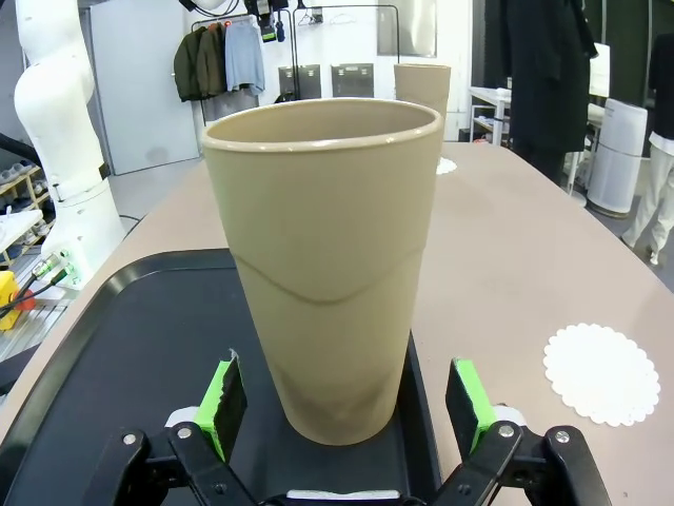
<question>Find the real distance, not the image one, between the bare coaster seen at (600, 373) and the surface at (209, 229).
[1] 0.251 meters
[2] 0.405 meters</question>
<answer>[2]</answer>
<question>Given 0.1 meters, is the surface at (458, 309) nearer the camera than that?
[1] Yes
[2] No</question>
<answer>[2]</answer>
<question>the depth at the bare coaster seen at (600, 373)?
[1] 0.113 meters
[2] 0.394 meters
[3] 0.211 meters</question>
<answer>[3]</answer>
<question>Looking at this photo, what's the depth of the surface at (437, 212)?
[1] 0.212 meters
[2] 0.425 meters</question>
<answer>[2]</answer>
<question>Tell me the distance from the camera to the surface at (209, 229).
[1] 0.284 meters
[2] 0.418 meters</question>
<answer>[2]</answer>
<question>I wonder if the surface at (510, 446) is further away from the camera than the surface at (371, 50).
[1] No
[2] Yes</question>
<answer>[1]</answer>
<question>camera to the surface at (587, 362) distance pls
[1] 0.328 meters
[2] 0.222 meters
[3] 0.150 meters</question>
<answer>[2]</answer>
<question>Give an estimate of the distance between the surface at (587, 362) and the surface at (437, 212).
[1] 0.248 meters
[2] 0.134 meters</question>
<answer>[1]</answer>
